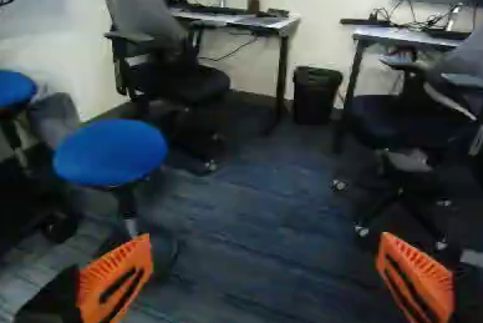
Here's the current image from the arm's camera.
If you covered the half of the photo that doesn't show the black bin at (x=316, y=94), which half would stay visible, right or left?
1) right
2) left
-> 1) right
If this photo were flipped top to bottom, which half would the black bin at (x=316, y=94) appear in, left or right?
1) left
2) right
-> 2) right
